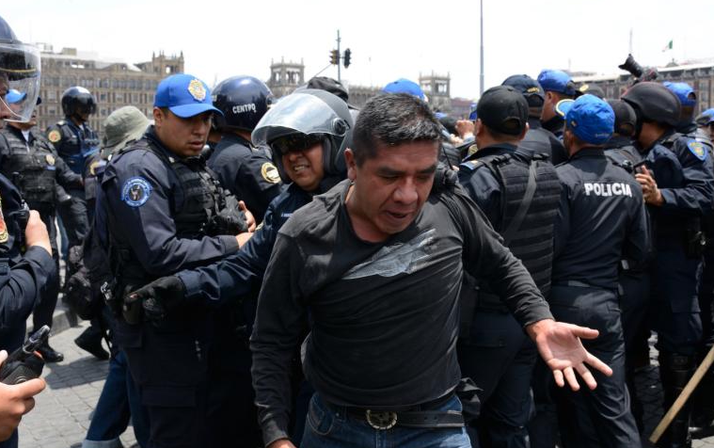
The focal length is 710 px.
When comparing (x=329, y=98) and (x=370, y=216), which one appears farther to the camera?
(x=329, y=98)

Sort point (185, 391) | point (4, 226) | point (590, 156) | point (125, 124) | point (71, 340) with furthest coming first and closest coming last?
point (71, 340) → point (125, 124) → point (590, 156) → point (185, 391) → point (4, 226)

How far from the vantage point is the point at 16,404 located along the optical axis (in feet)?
5.97

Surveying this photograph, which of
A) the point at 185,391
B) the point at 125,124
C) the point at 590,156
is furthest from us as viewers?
the point at 125,124

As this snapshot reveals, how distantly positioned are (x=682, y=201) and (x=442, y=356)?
111 inches

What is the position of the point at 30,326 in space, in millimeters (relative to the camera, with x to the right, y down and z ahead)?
(-3340, 1044, 7203)

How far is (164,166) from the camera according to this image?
3.40 m

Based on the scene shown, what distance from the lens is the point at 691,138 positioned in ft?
15.9

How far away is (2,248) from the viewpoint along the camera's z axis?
7.58 feet

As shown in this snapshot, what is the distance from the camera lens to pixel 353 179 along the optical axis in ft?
8.12

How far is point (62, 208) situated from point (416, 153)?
23.1 feet

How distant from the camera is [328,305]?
2398 mm

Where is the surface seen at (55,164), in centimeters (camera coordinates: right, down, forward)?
(-320, -64, 750)

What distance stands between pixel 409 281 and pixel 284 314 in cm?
44

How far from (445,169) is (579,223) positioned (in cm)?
157

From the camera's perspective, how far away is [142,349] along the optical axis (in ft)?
10.9

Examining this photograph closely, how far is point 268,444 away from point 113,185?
1.61 m

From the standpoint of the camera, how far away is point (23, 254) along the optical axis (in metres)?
2.61

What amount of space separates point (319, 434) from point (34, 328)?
467 cm

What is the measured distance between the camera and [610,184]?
393 centimetres

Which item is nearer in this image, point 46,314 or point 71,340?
point 46,314

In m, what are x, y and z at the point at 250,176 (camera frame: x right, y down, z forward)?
(-0.64, -0.28, 4.25)

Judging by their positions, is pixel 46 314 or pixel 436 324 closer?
pixel 436 324
